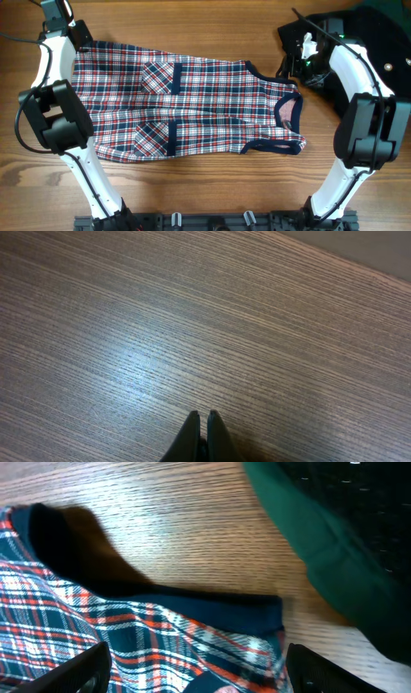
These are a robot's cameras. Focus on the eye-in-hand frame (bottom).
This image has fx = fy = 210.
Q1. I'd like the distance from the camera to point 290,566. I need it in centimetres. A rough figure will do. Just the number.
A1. 12

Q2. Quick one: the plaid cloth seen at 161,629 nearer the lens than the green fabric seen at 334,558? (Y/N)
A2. N.

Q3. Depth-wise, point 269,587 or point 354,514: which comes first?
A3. point 354,514

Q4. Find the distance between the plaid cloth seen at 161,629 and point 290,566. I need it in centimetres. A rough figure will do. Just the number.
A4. 10

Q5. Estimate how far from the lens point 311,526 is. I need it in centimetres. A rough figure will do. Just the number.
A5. 10

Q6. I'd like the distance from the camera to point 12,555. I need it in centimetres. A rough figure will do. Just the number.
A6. 16

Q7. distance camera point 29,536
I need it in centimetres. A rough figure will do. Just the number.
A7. 13

